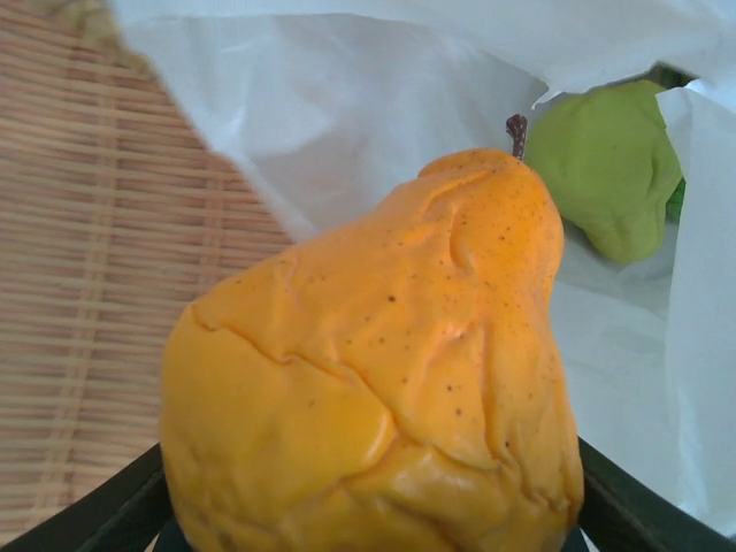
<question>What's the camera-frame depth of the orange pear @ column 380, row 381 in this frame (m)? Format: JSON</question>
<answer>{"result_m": 0.060}</answer>
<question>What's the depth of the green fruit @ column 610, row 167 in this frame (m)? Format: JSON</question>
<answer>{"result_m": 0.184}</answer>
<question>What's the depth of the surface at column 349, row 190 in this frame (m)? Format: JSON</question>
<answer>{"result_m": 0.185}</answer>
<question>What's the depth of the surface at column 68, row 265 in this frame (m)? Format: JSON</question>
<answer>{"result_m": 0.152}</answer>
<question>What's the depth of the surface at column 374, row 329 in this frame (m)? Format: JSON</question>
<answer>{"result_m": 0.064}</answer>
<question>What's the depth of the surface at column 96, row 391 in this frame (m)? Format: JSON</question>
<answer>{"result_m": 0.150}</answer>
